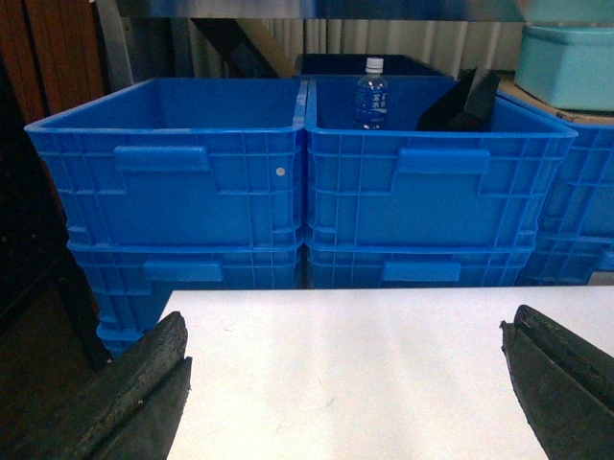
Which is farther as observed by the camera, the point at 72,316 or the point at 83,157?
the point at 72,316

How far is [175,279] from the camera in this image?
0.511m

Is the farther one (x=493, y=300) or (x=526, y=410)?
(x=493, y=300)

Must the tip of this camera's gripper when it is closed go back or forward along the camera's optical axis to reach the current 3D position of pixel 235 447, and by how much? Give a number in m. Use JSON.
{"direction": "forward", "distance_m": 0.227}

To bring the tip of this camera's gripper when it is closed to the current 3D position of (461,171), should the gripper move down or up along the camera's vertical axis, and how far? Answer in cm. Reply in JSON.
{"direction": "up", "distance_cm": 10.1}

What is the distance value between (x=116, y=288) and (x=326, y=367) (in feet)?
1.066

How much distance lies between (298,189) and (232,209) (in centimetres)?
8.6

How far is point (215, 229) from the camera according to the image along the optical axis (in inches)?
19.24

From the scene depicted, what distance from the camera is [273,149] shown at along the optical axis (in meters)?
0.434

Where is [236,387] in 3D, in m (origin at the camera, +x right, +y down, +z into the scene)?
(-0.078, 0.146, 0.380)

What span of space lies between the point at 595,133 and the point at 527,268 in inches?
8.12

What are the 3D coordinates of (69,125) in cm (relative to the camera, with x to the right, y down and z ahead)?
(-30.7, -14.4, 48.0)

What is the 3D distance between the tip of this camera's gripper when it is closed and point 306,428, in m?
0.282

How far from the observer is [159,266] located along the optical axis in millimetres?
503

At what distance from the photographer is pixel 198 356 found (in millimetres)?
415

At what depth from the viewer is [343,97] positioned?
2.588 feet

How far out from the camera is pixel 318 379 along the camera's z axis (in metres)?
0.389

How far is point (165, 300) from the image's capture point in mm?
543

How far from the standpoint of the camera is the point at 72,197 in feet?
1.526

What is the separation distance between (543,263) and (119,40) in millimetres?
779

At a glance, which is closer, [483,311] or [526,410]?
[526,410]

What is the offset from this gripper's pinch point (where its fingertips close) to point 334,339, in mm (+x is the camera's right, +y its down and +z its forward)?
(12, 91, 338)

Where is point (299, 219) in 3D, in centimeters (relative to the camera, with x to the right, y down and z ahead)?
(-2.1, -2.6, 50.6)

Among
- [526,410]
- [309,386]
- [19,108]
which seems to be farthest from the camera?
[19,108]

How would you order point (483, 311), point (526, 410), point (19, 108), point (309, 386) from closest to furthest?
1. point (526, 410)
2. point (309, 386)
3. point (483, 311)
4. point (19, 108)

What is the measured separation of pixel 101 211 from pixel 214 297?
0.569ft

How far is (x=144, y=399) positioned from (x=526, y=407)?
0.291ft
